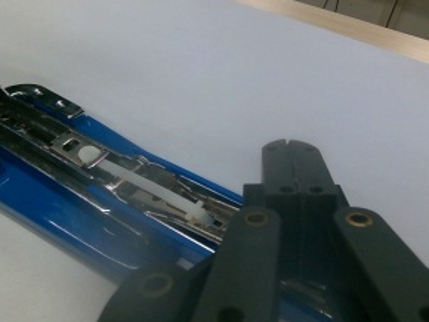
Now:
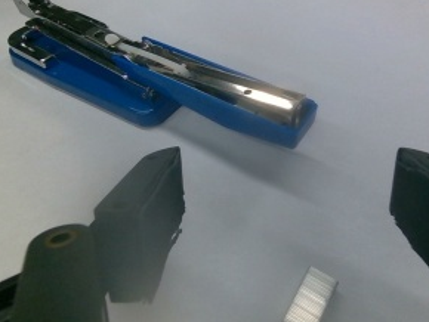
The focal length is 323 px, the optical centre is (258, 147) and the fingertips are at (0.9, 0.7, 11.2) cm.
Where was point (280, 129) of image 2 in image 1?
out of view
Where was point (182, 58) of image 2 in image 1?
[195, 187]
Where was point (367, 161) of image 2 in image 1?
out of view
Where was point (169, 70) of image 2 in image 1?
[178, 210]
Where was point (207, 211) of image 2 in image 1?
out of view
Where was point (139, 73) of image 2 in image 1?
[129, 213]
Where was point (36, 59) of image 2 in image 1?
out of view
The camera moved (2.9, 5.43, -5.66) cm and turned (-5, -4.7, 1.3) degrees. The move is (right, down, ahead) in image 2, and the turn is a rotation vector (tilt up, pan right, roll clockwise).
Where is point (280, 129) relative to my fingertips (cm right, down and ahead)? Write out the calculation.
In image 1: out of view, so can't triangulate
Depth by eye ≈ 14.1 cm
Right of the camera = (x − centre x) × depth / focal length = (280 − 258) × 14.1 / 323 = 1.0 cm
Down from the camera = (y − centre y) × depth / focal length = (129 − 147) × 14.1 / 323 = -0.8 cm
From the fingertips = (right, down, depth) − fingertips = (1.0, -0.8, 14.1) − (0.9, 0.7, 11.2) = (0.1, -1.5, 2.9) cm
Would the fingertips close on that exact spot? no
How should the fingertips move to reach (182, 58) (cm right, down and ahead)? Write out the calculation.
In image 1: (195, 187)
Lens distortion: small
With the camera's turn undone = (195, 187) rotated by (5, 4.7, -1.3) degrees = (223, 159)
Parallax in y = 159 − 58 = 101 px
Pixels from centre = 159 − 147 = 12 px
Depth = (focal length × move down − pixels from centre × move ahead) / parallax = (323 × 5.43 − 12 × (-5.66)) / 101 = (1753.89 − (-67.92)) / 101 = 1821.81 / 101 = 18.0 cm
Right of the camera = (x − centre x) × depth / focal length = (182 − 258) × 18.0 / 323 = -4.2 cm
Down from the camera = (y − centre y) × depth / focal length = (58 − 147) × 18.0 / 323 = -5.0 cm
From the fingertips = (right, down, depth) − fingertips = (-4.2, -5.0, 18.0) − (0.9, 0.7, 11.2) = (-5.1, -5.7, 6.8) cm
Would the fingertips close on that exact spot? no
